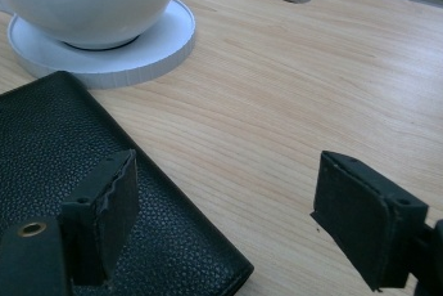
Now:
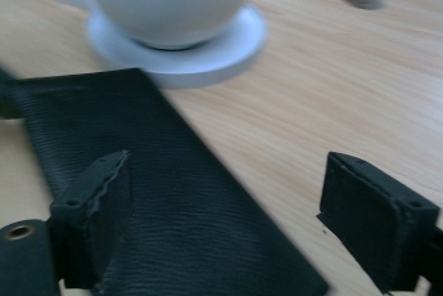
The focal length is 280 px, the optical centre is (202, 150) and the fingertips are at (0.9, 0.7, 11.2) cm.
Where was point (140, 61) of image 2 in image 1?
[67, 63]
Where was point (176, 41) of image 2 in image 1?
[103, 40]
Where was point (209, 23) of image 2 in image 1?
[136, 18]
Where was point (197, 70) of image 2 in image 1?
[126, 67]
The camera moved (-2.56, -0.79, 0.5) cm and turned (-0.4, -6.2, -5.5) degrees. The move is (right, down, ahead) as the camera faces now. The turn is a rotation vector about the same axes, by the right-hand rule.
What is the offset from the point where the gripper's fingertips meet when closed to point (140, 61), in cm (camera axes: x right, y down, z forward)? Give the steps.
In image 1: (67, 63)
Lens distortion: small
Without the rotation = (67, 63) rotated by (0.4, 6.2, 5.5) degrees = (111, 54)
Shift in x = 111 − 140 = -29 px
Pixels from centre = 111 − 202 = -91 px
Depth = (focal length × move right − pixels from centre × move ahead) / shift = (280 × (-2.56) − (-91) × 0.5) / (-29) = (-716.8 − (-45.5)) / (-29) = -671.3 / (-29) = 23.1 cm
Right of the camera = (x − centre x) × depth / focal length = (140 − 202) × 23.1 / 280 = -5.1 cm
Down from the camera = (y − centre y) × depth / focal length = (61 − 150) × 23.1 / 280 = -7.3 cm
Offset = (right, down, depth) − fingertips = (-5.1, -7.3, 23.1) − (0.9, 0.7, 11.2) = (-6.0, -8.0, 11.9) cm
If I closed now, would that point be between the fingertips? no
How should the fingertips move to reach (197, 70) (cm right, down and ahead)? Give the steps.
In image 1: (126, 67)
Lens distortion: small
Without the rotation = (126, 67) rotated by (0.4, 6.2, 5.5) degrees = (166, 61)
Shift in x = 166 − 197 = -31 px
Pixels from centre = 166 − 202 = -36 px
Depth = (focal length × move right − pixels from centre × move ahead) / shift = (280 × (-2.56) − (-36) × 0.5) / (-31) = (-716.8 − (-18)) / (-31) = -698.8 / (-31) = 22.5 cm
Right of the camera = (x − centre x) × depth / focal length = (197 − 202) × 22.5 / 280 = -0.4 cm
Down from the camera = (y − centre y) × depth / focal length = (70 − 150) × 22.5 / 280 = -6.4 cm
Offset = (right, down, depth) − fingertips = (-0.4, -6.4, 22.5) − (0.9, 0.7, 11.2) = (-1.3, -7.1, 11.3) cm
If I closed now, would that point be between the fingertips? no
